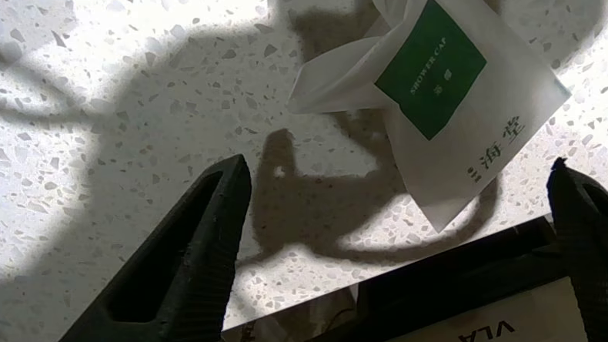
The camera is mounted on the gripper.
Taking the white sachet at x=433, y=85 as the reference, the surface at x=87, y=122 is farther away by 5.1 cm.
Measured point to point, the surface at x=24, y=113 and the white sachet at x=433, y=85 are 14.1 cm apart.
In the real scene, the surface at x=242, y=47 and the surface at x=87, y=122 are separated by 6.3 cm, point to point.
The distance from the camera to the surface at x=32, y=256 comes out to 22.0 cm.
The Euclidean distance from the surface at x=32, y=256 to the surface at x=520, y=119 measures 20.0 cm.
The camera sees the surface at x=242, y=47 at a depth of 16.9 cm.
